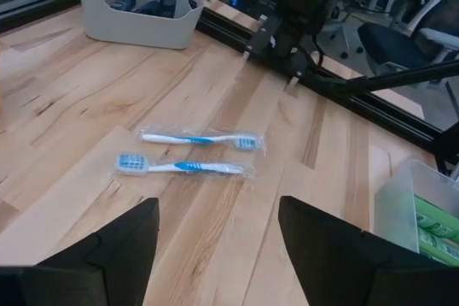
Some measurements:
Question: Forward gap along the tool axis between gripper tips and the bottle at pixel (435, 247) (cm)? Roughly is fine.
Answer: 18 centimetres.

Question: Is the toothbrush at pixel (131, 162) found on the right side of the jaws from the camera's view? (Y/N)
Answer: N.

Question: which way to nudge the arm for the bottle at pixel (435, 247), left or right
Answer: Right.

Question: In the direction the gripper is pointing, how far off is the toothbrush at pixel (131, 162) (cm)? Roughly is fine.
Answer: 19 centimetres.

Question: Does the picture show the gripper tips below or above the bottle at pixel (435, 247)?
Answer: Above.

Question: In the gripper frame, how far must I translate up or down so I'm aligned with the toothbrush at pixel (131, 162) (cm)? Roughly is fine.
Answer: Down: 6 centimetres.

